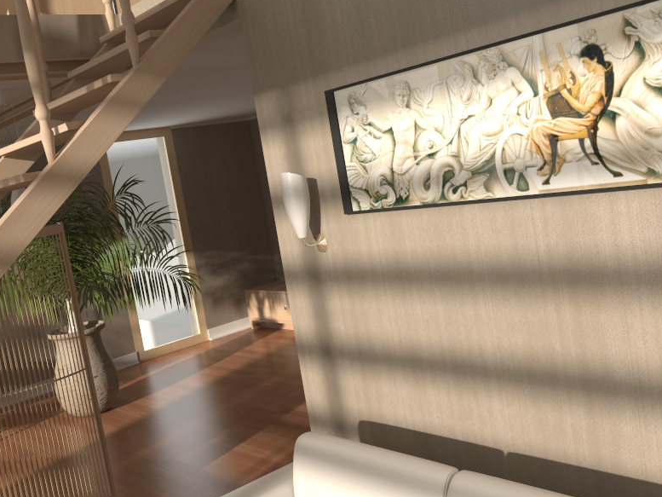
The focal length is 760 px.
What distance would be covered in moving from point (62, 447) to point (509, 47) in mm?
4524

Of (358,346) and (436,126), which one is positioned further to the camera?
(358,346)

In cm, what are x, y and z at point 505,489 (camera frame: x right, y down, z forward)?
(49, 68, 216)

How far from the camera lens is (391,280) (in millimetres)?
2898

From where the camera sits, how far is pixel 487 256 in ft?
8.35

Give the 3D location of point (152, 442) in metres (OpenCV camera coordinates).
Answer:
(-1.25, 1.36, 5.25)

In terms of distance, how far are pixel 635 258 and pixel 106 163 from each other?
6.38 meters

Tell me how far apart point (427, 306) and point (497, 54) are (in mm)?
933

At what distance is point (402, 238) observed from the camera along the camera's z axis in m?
2.81

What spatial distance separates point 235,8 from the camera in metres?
3.28

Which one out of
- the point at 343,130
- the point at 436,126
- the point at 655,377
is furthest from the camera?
the point at 343,130

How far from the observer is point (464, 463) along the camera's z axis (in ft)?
9.21

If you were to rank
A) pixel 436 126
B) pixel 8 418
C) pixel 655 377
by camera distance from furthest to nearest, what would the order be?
pixel 8 418
pixel 436 126
pixel 655 377

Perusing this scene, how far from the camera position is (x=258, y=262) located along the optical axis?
8887 millimetres

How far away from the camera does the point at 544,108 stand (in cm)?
227

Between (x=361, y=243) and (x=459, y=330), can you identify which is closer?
(x=459, y=330)

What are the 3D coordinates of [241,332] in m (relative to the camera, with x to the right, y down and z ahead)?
(-1.01, 0.95, 8.52)

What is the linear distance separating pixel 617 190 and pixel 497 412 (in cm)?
90

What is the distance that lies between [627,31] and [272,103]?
1.57 meters

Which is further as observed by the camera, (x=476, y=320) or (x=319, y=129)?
(x=319, y=129)

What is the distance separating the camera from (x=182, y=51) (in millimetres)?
3069

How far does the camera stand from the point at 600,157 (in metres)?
2.17

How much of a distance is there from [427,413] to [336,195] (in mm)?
918
